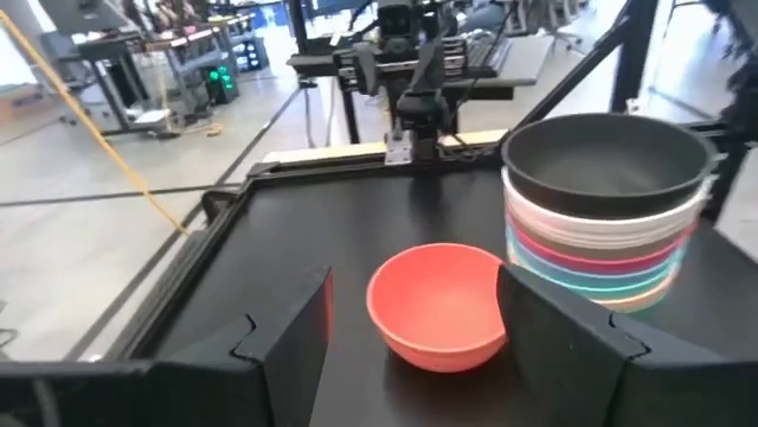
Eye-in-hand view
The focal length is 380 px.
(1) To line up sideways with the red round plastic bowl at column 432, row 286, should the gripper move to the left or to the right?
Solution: right
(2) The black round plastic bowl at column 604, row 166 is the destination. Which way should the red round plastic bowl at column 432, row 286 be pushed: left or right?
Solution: right
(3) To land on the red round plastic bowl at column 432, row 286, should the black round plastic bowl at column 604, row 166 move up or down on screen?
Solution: down
